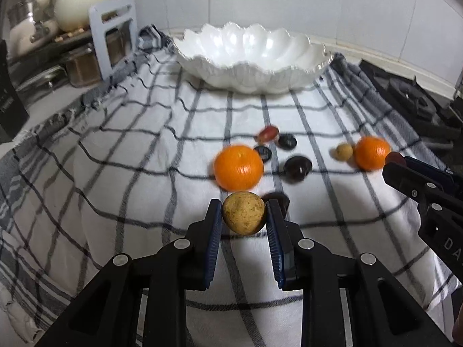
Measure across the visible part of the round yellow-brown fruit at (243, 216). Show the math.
Physical size: about 2.5 cm
Edge pixels: (243, 191), (243, 235)
Apparent size = 235 - 191 = 44 px
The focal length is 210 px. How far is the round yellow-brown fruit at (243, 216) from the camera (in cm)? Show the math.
Distance from the camera = focal length * physical size / apparent size = 210 * 2.5 / 44 = 11.9 cm
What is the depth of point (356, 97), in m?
0.329
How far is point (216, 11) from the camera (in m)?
0.417
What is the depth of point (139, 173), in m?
0.199
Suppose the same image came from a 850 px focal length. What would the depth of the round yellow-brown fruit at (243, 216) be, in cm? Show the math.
Distance from the camera = focal length * physical size / apparent size = 850 * 2.5 / 44 = 48.3 cm
